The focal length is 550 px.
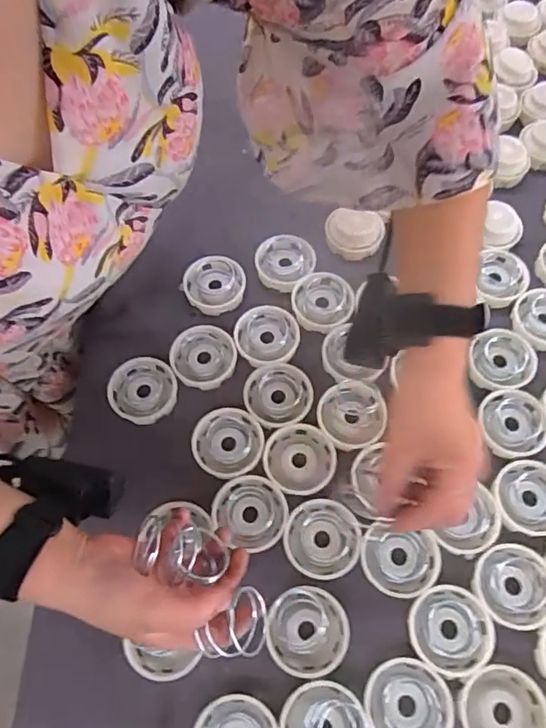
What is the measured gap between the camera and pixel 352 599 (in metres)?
0.437

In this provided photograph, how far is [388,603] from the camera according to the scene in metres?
0.436

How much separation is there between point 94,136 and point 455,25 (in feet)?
0.685

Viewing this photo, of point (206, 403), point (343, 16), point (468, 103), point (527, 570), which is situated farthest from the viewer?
point (206, 403)

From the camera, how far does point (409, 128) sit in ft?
1.119

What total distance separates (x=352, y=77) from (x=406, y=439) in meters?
0.226

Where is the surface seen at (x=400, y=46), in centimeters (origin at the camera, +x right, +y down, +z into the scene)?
(7.0, -17.5, 30.4)

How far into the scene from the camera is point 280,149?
40.1 centimetres

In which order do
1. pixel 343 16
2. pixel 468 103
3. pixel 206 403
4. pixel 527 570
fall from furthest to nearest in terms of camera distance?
pixel 206 403 > pixel 527 570 > pixel 468 103 > pixel 343 16

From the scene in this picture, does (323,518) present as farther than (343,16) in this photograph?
Yes

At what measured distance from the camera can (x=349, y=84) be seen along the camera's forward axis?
337 millimetres

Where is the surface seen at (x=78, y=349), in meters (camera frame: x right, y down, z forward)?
(-0.201, -0.015, 0.568)

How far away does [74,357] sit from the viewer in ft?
1.866

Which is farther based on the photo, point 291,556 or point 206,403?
point 206,403

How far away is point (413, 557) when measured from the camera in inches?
17.54

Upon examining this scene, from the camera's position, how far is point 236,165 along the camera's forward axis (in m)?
0.650

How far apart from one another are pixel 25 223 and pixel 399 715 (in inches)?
16.12

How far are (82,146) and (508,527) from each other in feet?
1.378

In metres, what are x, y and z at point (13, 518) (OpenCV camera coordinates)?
(-0.158, 0.094, 0.334)

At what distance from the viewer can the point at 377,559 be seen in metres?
0.445

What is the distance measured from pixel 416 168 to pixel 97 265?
210 millimetres

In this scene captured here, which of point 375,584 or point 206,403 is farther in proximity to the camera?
point 206,403

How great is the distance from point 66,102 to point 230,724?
16.31 inches
